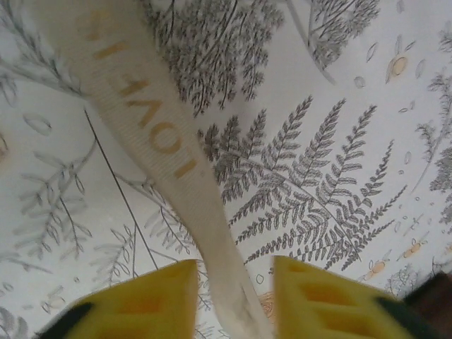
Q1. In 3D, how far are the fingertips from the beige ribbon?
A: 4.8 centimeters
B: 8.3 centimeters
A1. B

